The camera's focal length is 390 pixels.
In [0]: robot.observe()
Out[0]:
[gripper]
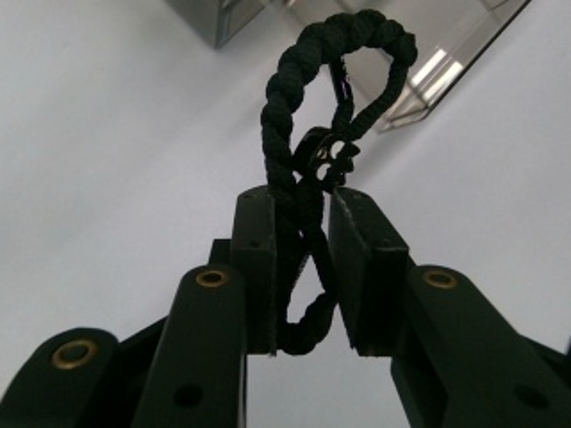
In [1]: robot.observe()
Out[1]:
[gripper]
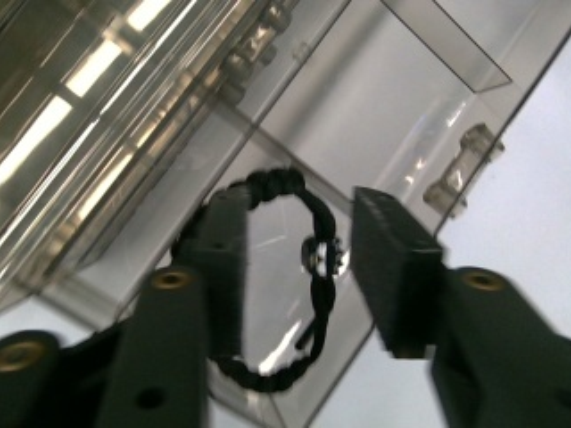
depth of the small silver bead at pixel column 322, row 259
Roughly 5.4 in
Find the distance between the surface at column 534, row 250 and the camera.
Roughly 9.5 in
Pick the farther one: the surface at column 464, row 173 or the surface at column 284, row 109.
The surface at column 284, row 109
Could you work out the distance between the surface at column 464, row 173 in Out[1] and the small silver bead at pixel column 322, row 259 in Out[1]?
Roughly 2.2 in
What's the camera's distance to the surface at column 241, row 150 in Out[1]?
Roughly 7.9 in
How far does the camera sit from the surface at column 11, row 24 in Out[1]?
Roughly 6.9 in
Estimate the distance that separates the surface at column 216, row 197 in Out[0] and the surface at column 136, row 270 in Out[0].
Roughly 2.3 in
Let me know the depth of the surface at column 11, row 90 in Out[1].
Roughly 6.9 in
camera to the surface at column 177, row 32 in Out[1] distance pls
Roughly 7.5 in
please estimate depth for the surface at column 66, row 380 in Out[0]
Roughly 2.1 in
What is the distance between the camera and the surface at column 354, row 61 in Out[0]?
Roughly 9.1 in
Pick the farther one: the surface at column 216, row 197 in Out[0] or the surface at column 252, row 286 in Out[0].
The surface at column 216, row 197 in Out[0]
